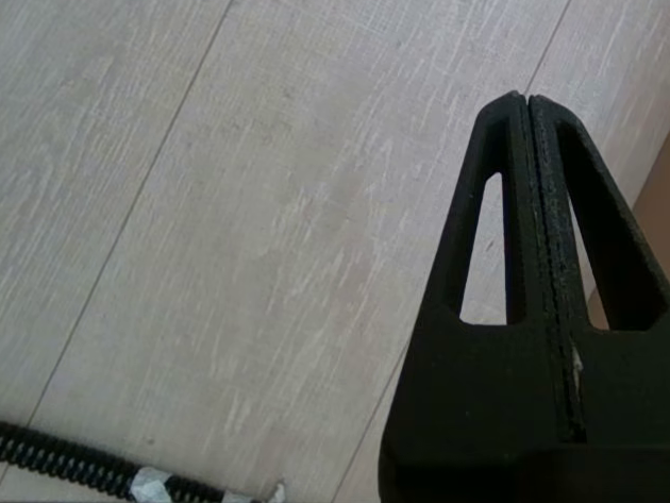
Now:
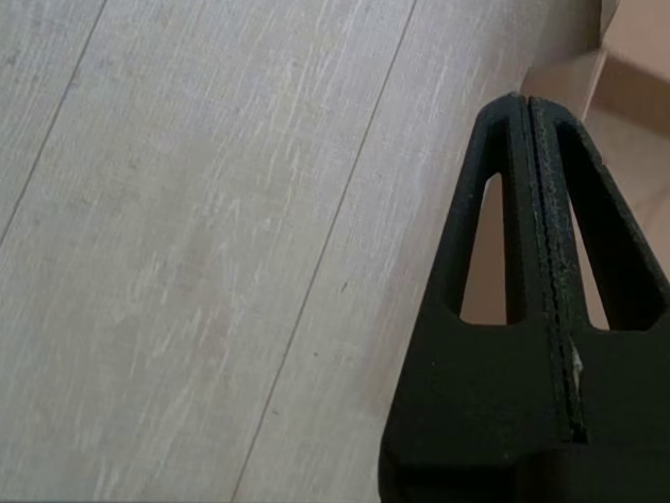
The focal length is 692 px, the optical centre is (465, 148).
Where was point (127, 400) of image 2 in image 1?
[263, 335]
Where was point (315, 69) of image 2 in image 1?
[482, 7]
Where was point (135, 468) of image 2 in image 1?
[266, 404]
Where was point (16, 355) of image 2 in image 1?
[161, 277]
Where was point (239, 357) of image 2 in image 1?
[376, 306]
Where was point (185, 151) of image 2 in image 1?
[341, 84]
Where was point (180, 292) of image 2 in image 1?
[323, 232]
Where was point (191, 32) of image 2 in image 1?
out of view
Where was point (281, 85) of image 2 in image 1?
[445, 22]
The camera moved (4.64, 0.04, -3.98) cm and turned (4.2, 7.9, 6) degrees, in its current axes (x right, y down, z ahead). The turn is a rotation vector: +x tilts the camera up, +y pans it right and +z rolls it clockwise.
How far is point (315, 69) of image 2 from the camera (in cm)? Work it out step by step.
In image 1: (482, 7)
Lens distortion: small
With the camera's turn undone = (482, 7) rotated by (-4.2, -7.9, -6) degrees = (375, 62)
Parallax in x = 375 − 315 = 60 px
Pixels from centre = 375 − 465 = -90 px
Depth = (focal length × move right − pixels from centre × move ahead) ÷ parallax = (692 × 4.64 − (-90) × (-3.98)) ÷ 60 = (3210.88 − 358.2) ÷ 60 = 2852.68 ÷ 60 = 47.5 cm
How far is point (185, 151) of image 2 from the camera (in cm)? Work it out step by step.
In image 1: (341, 84)
Lens distortion: small
With the camera's turn undone = (341, 84) rotated by (-4.2, -7.9, -6) degrees = (237, 152)
Parallax in x = 237 − 185 = 52 px
Pixels from centre = 237 − 465 = -228 px
Depth = (focal length × move right − pixels from centre × move ahead) ÷ parallax = (692 × 4.64 − (-228) × (-3.98)) ÷ 52 = (3210.88 − 907.44) ÷ 52 = 2303.44 ÷ 52 = 44.3 cm
